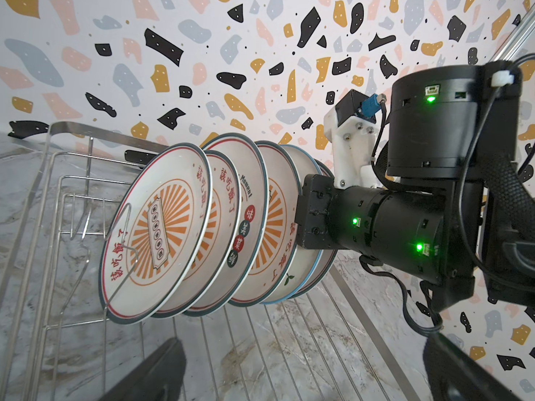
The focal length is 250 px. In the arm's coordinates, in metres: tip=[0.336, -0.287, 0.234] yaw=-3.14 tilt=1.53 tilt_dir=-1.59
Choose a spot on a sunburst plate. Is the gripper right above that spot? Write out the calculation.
Sunburst plate: pixel (155, 232)
Where the gripper would land: below the image
Gap right in the image ~ -0.107 m
Gap up in the image ~ 0.166 m
Image right, in the arm's axes = (cos(yaw), sin(yaw)) = (cos(-3.14), sin(-3.14)) = (-1.000, -0.002)
Image up, in the arm's axes = (-sin(yaw), cos(yaw)) = (0.002, -1.000)
Move = gap right * image right + gap up * image up = -0.107 * (-1.000, -0.002) + 0.166 * (0.002, -1.000) = (0.107, -0.166) m
Target = tip + move = (0.336, -0.287) + (0.107, -0.166) = (0.443, -0.453) m
Length of the move = sqrt(0.107**2 + (-0.166)**2) = 0.197 m
Lined up (within 0.02 m)? 0.197 >= 0.02, so no
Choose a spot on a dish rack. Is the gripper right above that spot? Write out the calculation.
Dish rack: pixel (25, 224)
Where the gripper would land: below the image
Gap right in the image ~ -0.249 m
Gap up in the image ~ 0.191 m
Image right, in the arm's axes = (cos(yaw), sin(yaw)) = (cos(-3.14), sin(-3.14)) = (-1.000, -0.002)
Image up, in the arm's axes = (-sin(yaw), cos(yaw)) = (0.002, -1.000)
Move = gap right * image right + gap up * image up = -0.249 * (-1.000, -0.002) + 0.191 * (0.002, -1.000) = (0.249, -0.191) m
Target = tip + move = (0.336, -0.287) + (0.249, -0.191) = (0.585, -0.478) m
Length of the move = sqrt(0.249**2 + (-0.191)**2) = 0.314 m
Lined up (within 0.02 m)? 0.314 >= 0.02, so no
